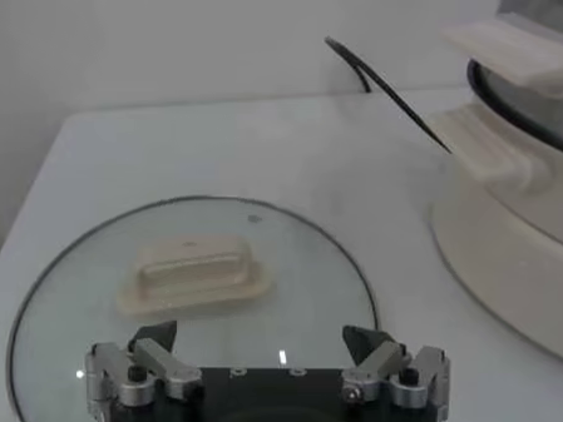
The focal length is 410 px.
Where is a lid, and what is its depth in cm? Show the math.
Location: (275, 328)
Endpoints: (8, 374), (344, 250)
Apparent size = sqrt((344 - 8)^2 + (374 - 250)^2) = 358 px
Physical size ≈ 28.1 cm
Depth = focal length * physical size / apparent size = 410 * 28.1 / 358 = 32.2 cm
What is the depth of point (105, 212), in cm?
42.3
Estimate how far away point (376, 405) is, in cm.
15.1
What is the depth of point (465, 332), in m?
0.31
